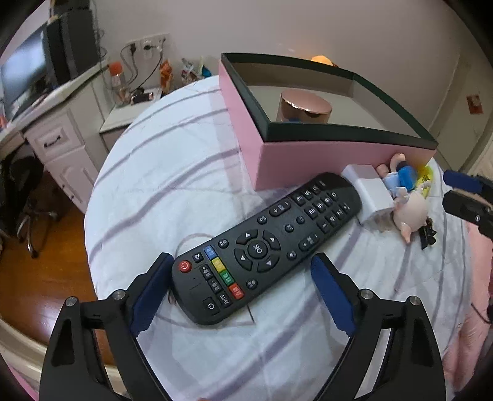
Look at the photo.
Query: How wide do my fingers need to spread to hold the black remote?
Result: Approximately 40 mm
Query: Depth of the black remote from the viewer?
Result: Approximately 107 mm
